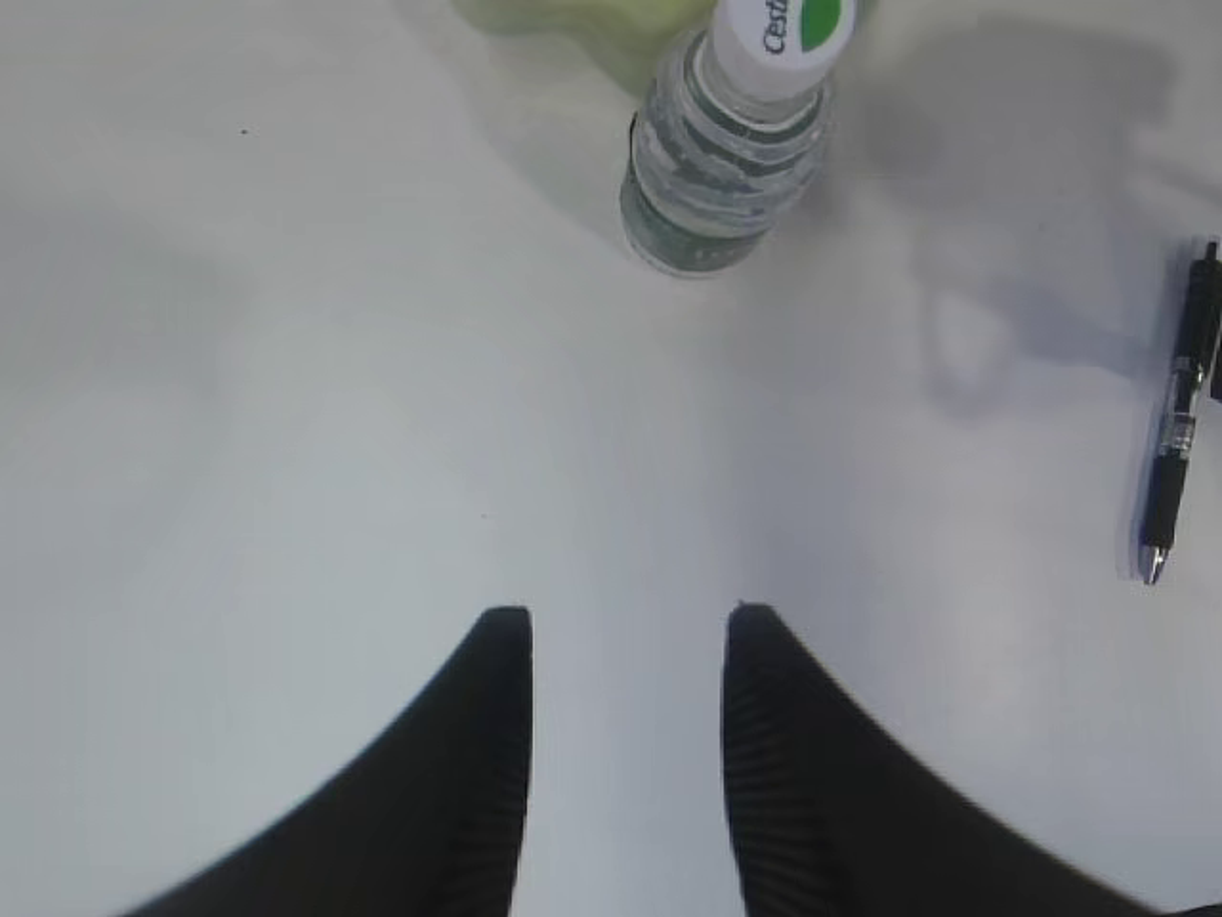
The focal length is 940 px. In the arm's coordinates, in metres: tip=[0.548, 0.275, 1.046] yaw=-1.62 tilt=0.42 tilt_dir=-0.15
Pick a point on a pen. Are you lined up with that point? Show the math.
Pen: at (1203, 306)
Where the gripper would land: (588, 547)
Offset right in the image: about 0.257 m
Offset up in the image: about 0.105 m
Image right, in the arm's axes = (cos(yaw), sin(yaw)) = (cos(-1.62), sin(-1.62)) = (-0.049, -0.999)
Image up, in the arm's axes = (-sin(yaw), cos(yaw)) = (0.999, -0.049)
Move = offset right * image right + offset up * image up = 0.257 * (-0.049, -0.999) + 0.105 * (0.999, -0.049) = (0.092, -0.262) m
Target = tip + move = (0.548, 0.275) + (0.092, -0.262) = (0.640, 0.013) m
Distance to move = sqrt(0.092^2 + (-0.262)^2) = 0.278 m
Lined up (within 0.02 m)? 0.278 >= 0.02, so no
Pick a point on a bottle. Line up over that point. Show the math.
Bottle: at (728, 144)
Where the gripper would land: (588, 547)
Offset right in the image: about 0.034 m
Offset up in the image: about 0.123 m
Image right, in the arm's axes = (cos(yaw), sin(yaw)) = (cos(-1.62), sin(-1.62)) = (-0.049, -0.999)
Image up, in the arm's axes = (-sin(yaw), cos(yaw)) = (0.999, -0.049)
Move = offset right * image right + offset up * image up = 0.034 * (-0.049, -0.999) + 0.123 * (0.999, -0.049) = (0.121, -0.040) m
Target = tip + move = (0.548, 0.275) + (0.121, -0.040) = (0.669, 0.235) m
Distance to move = sqrt(0.121^2 + (-0.040)^2) = 0.127 m
Lined up already (within 0.02 m)? 0.127 >= 0.02, so no
